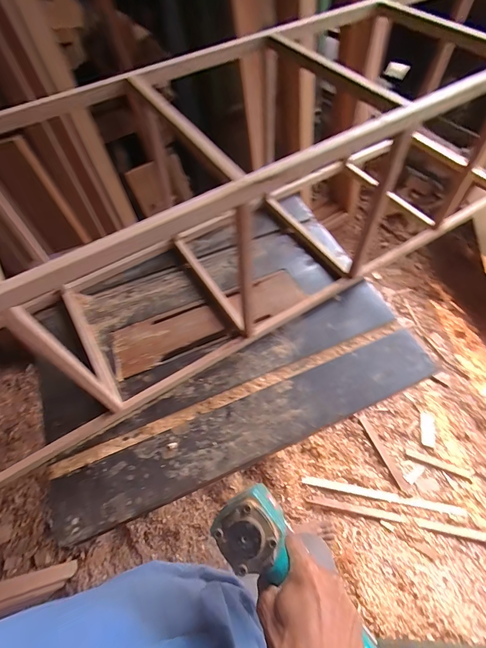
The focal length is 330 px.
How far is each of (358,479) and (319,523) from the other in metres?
0.217

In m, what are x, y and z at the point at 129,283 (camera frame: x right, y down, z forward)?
(-0.291, -0.103, 0.859)

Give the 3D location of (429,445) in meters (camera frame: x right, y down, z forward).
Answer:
(0.717, 0.469, 1.283)

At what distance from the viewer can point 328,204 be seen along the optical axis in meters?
2.003

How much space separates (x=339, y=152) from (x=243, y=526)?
18.63 inches

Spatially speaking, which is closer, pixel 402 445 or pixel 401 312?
pixel 402 445

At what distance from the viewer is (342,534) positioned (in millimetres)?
1099

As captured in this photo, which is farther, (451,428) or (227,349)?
(451,428)

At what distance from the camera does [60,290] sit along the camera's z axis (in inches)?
32.30

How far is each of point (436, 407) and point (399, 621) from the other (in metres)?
0.738

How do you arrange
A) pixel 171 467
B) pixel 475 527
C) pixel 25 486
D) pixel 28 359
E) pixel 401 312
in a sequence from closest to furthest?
1. pixel 171 467
2. pixel 475 527
3. pixel 25 486
4. pixel 28 359
5. pixel 401 312

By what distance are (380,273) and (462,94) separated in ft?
4.543

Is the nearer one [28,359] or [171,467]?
[171,467]

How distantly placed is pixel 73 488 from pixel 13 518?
894mm

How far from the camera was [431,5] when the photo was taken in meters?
0.819

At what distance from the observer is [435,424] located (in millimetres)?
1316

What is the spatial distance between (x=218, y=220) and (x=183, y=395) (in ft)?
1.616

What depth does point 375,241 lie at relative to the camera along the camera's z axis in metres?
1.933

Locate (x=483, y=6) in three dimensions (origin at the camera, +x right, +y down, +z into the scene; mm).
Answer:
(617, -813, 856)

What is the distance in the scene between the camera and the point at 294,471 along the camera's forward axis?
1.215m

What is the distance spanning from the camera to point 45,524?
1.210 metres

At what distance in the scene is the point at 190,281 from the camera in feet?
2.782

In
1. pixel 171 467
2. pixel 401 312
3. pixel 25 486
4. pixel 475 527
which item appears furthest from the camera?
pixel 401 312
